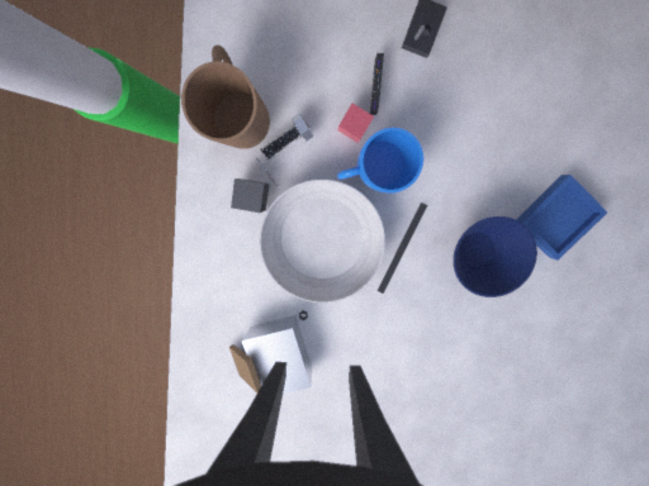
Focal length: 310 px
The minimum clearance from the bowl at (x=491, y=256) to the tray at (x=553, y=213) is 2.8 cm.
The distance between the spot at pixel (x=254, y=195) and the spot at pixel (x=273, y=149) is 6.8 cm.
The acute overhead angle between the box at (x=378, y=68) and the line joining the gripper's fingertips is 89°.
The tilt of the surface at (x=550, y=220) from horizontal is 0°.
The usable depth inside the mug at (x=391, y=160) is 6.4 cm.
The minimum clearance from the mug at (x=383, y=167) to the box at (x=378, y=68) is 3.0 cm.
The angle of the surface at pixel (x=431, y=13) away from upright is 90°.
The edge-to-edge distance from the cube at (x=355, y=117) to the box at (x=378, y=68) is 0.7 cm.
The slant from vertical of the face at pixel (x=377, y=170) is 90°.
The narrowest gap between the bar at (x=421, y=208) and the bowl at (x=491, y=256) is 6.0 cm.
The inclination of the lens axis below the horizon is 79°.
